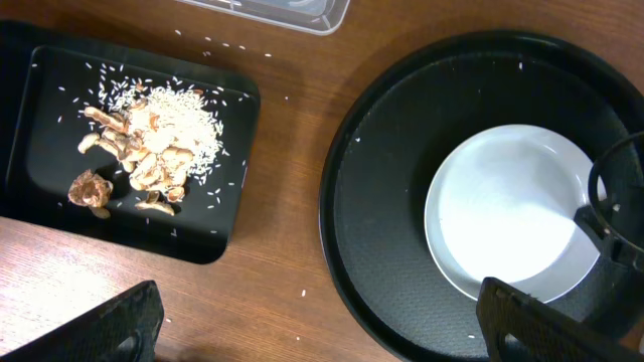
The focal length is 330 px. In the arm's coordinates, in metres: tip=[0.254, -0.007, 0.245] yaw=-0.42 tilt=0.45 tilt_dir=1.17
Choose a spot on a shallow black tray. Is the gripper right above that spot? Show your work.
Shallow black tray: pixel (45, 55)
Spot straight below the gripper: (322, 213)
Offset right in the image ≈ -0.300 m
Offset up in the image ≈ 0.163 m
Image right, in the arm's axes = (cos(yaw), sin(yaw)) = (cos(-0.42), sin(-0.42)) = (0.913, -0.408)
Image up, in the arm's axes = (-sin(yaw), cos(yaw)) = (0.408, 0.913)
Move = offset right · image right + offset up · image up = -0.300 · (0.913, -0.408) + 0.163 · (0.408, 0.913) = (-0.207, 0.271) m
Target = tip + move = (0.254, -0.007) + (-0.207, 0.271) = (0.047, 0.264) m
Length of the move = √((-0.207)² + 0.271²) = 0.341 m
Lined up (within 0.02 m)? 0.341 ≥ 0.02, so no
